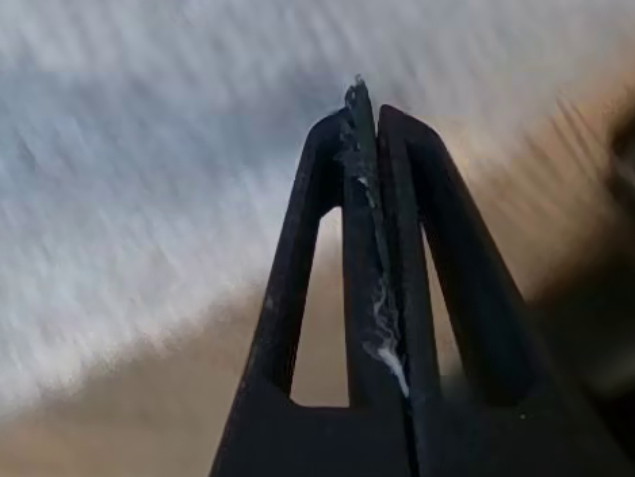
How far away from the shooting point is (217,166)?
7.16 inches

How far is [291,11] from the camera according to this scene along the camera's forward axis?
157mm

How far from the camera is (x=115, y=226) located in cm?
18.5

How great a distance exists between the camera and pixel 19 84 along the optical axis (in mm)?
145

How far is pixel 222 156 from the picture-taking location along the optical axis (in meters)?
0.180

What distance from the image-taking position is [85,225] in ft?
0.594

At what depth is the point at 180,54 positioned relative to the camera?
15.3cm

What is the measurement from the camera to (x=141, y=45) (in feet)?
0.486
